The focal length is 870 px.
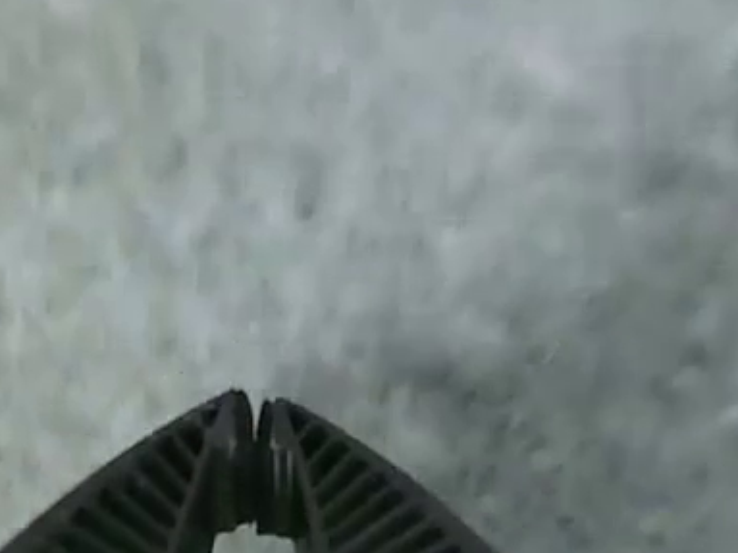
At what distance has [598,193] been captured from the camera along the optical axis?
0.580 ft

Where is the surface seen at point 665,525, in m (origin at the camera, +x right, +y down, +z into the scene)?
(0.054, 0.046, 0.163)

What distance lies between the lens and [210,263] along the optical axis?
0.165m

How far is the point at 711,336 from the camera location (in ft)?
0.565

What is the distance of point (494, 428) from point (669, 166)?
65 millimetres

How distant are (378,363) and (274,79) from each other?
61mm

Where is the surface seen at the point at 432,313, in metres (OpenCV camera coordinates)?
(0.012, 0.007, 0.167)

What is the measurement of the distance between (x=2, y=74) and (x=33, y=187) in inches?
0.99

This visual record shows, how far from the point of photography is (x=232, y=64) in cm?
17.6

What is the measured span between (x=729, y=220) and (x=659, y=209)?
0.014 metres

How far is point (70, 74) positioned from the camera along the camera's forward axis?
172 mm

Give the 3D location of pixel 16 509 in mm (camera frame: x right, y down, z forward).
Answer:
(-62, 41, 151)

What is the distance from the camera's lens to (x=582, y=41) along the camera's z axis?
0.185m

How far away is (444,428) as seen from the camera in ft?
0.531

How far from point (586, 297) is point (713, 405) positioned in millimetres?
31

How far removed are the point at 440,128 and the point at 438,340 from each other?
43 millimetres

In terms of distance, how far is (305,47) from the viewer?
0.585 feet

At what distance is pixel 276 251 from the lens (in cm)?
16.7
